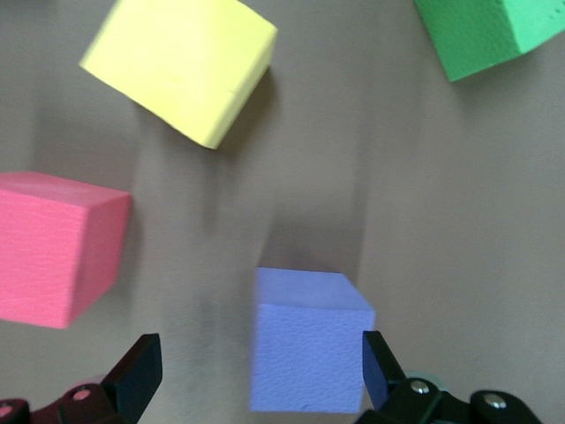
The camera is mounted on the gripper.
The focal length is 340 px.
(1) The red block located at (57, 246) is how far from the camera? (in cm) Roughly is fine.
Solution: That's 15 centimeters.
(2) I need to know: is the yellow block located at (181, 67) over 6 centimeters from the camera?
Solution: yes
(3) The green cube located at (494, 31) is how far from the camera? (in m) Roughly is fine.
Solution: Estimated at 0.17 meters.
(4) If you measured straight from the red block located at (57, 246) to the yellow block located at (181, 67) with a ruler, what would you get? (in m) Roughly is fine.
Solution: roughly 0.10 meters
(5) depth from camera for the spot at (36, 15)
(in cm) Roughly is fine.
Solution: Its depth is about 19 centimeters.
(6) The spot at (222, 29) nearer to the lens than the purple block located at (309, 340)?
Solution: yes
